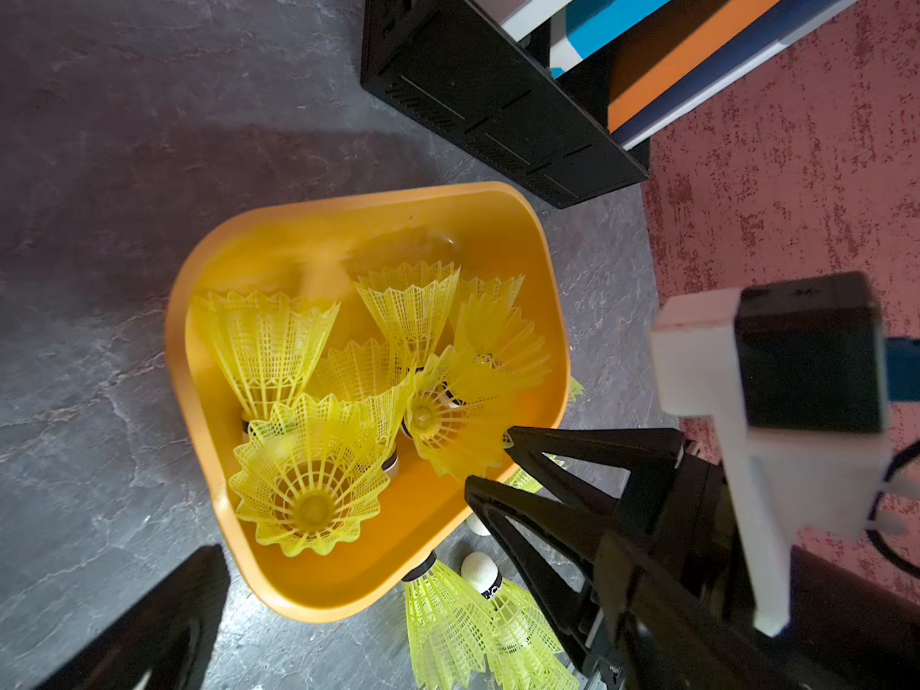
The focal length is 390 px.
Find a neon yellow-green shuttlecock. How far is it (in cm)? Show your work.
Location: (266, 334)
Endpoints: (260, 420), (266, 296)
Span in the image = sqrt((266 - 260)^2 + (420 - 296)^2) = 124 px
Actual span ≈ 5.4 cm
Distance from the camera = focal length * actual span / span in the image = 390 * 5.4 / 124 = 17.0 cm
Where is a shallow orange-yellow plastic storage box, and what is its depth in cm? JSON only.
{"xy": [259, 238], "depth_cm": 15.9}
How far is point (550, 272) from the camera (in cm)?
28.0
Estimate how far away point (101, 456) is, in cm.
16.7
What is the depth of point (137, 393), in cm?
17.6
